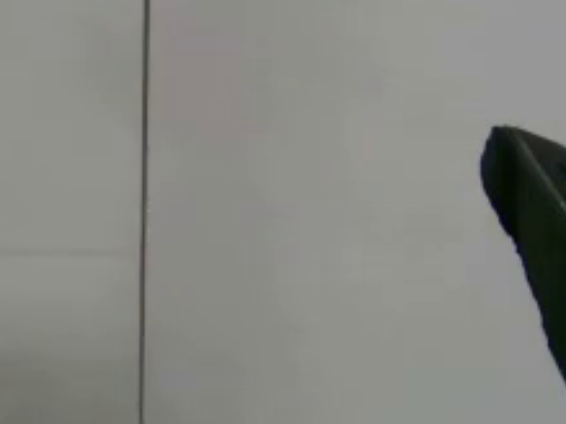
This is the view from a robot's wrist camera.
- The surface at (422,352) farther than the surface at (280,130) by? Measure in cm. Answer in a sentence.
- The additional distance from the camera to the surface at (422,352), beyond the surface at (280,130), is 20.5 cm.
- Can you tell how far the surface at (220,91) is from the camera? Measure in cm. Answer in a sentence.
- The surface at (220,91) has a depth from the camera of 45.5 cm.
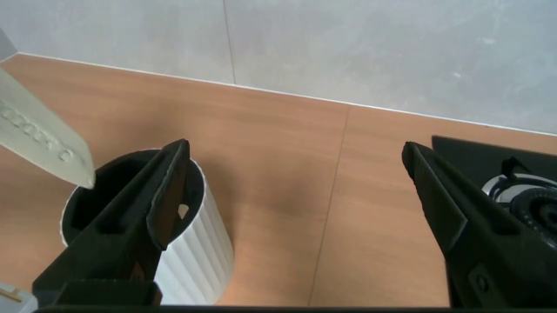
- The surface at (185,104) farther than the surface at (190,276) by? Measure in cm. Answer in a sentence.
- The additional distance from the camera to the surface at (185,104), beyond the surface at (190,276), is 47.4 cm.
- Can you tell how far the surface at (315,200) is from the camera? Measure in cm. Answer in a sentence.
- The surface at (315,200) has a depth from the camera of 55.6 cm.
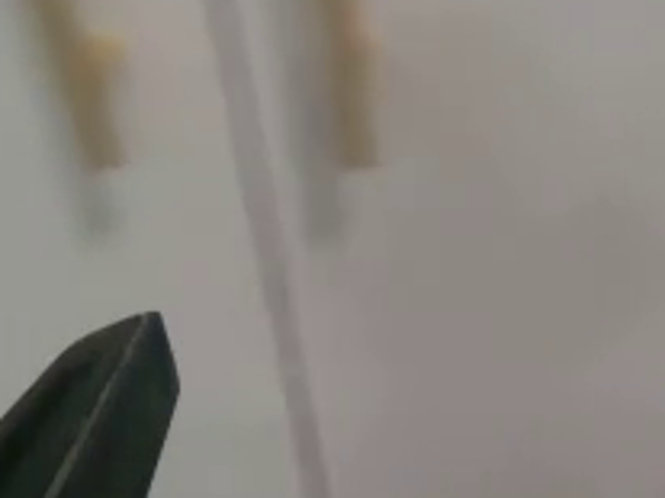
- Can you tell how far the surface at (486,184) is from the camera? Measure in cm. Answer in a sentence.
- The surface at (486,184) has a depth from the camera of 35.8 cm.
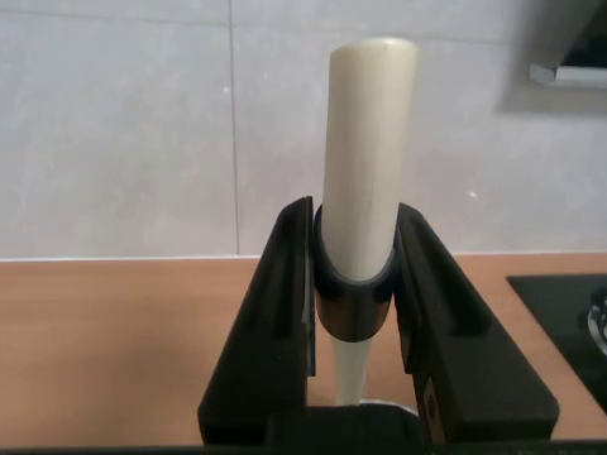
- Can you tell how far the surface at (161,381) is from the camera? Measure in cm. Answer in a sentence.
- The surface at (161,381) has a depth from the camera of 54.8 cm.
